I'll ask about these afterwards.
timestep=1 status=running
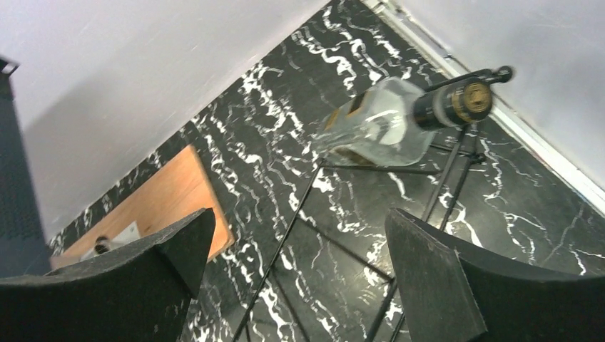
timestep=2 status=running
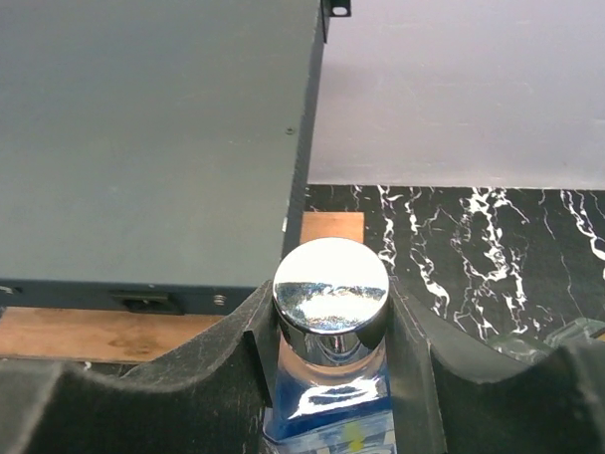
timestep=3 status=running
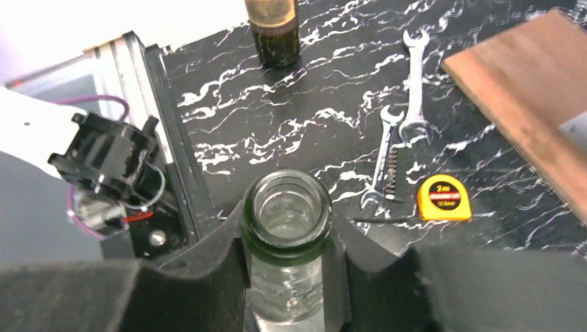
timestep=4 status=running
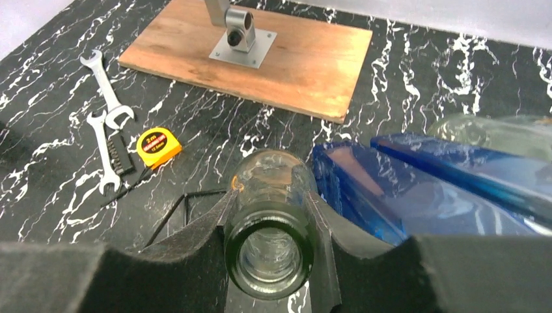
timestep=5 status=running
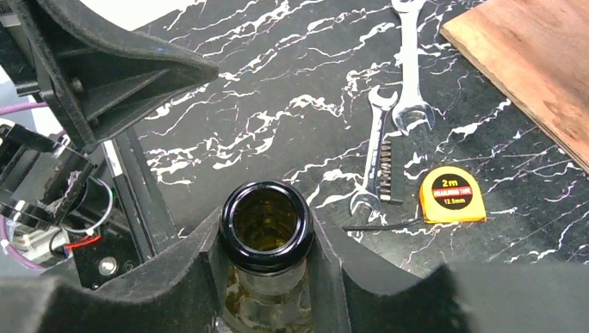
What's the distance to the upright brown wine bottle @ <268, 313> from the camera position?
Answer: About 159 mm.
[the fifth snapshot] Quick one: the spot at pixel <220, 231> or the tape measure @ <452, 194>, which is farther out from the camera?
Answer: The tape measure @ <452, 194> is deeper.
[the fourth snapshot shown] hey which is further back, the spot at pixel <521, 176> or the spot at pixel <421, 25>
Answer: The spot at pixel <421, 25> is farther.
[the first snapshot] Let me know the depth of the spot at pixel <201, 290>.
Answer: About 505 mm.
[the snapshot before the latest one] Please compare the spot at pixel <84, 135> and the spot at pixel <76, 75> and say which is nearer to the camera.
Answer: That would be the spot at pixel <84, 135>.
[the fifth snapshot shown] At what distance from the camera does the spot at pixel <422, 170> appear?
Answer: 419 mm or so.
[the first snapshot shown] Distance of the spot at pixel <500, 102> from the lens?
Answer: 413 mm.
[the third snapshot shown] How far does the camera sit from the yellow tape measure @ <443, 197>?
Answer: Close to 372 mm.
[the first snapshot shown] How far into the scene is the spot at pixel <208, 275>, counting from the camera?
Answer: Roughly 507 mm.
